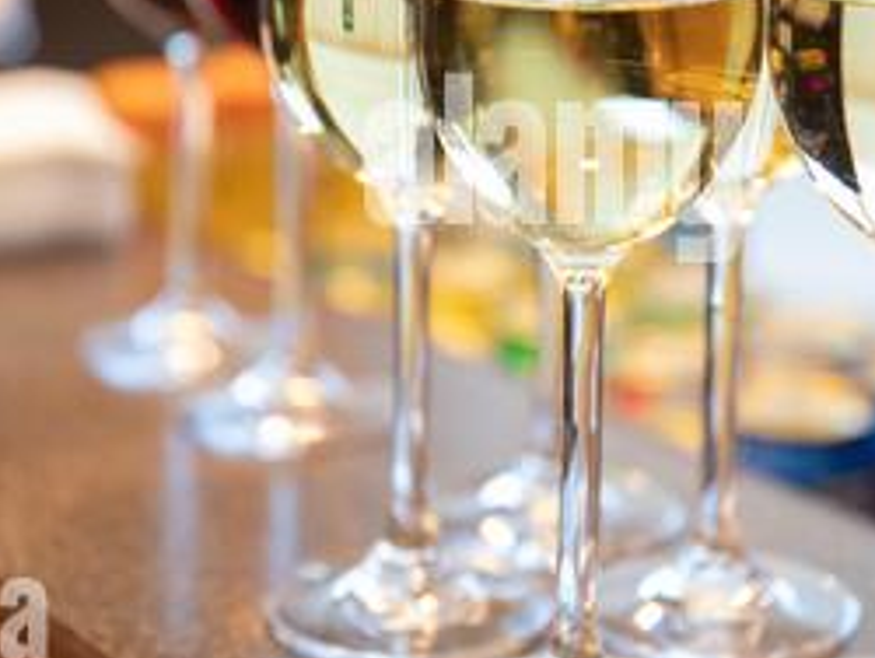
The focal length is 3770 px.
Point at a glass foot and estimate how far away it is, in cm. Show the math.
Location: (404, 614)
Opposite edges: (271, 610), (547, 617)
Span in pixels = √((547 - 271)² + (617 - 610)²) = 276 px
True span ≈ 6.3 cm
Depth = focal length · true span / span in pixels = 3770 · 6.3 / 276 = 86.1 cm
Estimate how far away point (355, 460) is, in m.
0.98
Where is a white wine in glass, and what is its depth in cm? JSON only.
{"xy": [589, 75], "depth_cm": 74.8}
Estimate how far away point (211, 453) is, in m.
0.98
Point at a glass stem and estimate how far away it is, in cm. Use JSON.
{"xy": [579, 470], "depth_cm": 78.0}
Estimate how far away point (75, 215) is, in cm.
119.0
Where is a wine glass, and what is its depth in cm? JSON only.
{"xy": [400, 176], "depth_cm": 85.0}
